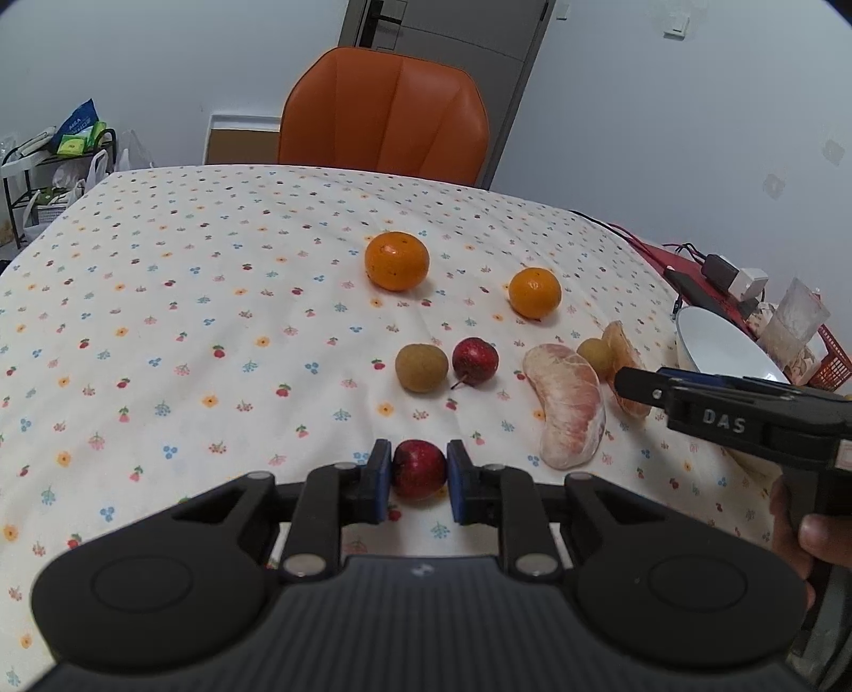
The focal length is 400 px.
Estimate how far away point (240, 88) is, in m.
1.296
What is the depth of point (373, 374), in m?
0.211
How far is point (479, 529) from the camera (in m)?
0.159
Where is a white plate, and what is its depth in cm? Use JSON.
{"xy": [711, 347], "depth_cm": 32.5}
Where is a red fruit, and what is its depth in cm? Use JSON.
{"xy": [418, 467], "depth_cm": 14.4}
